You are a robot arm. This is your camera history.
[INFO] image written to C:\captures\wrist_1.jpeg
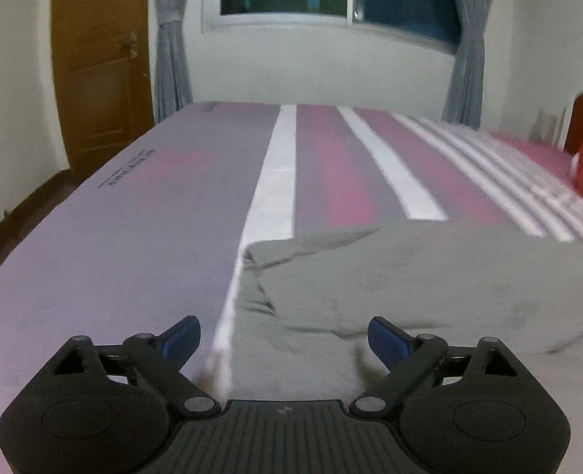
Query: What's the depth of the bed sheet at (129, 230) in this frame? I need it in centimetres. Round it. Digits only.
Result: 28
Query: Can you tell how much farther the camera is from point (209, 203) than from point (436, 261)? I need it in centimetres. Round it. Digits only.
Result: 6
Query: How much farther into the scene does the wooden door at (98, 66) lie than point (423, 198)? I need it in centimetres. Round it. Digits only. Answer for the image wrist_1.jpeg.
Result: 91
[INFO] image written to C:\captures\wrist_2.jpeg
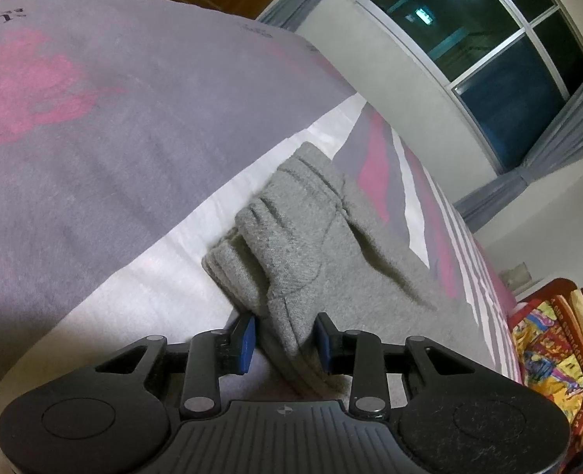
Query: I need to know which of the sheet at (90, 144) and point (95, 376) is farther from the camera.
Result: sheet at (90, 144)
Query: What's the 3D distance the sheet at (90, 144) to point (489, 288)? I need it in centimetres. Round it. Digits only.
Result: 108
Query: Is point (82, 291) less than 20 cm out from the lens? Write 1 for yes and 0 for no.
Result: 1
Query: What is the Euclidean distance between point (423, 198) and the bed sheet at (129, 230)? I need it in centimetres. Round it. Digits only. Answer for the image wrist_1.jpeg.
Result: 38
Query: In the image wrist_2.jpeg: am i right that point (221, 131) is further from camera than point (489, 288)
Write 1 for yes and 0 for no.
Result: 0
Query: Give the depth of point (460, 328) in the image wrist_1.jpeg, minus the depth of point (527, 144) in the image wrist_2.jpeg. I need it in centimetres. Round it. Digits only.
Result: -135
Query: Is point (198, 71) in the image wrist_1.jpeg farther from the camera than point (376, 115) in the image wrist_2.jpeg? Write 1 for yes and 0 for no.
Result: 1
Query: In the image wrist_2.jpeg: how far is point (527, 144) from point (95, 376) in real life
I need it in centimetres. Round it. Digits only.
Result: 244
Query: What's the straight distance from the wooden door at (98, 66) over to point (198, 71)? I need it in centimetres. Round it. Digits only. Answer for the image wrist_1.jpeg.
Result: 69
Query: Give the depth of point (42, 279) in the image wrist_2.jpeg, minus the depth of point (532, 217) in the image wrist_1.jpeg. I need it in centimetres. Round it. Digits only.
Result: -30
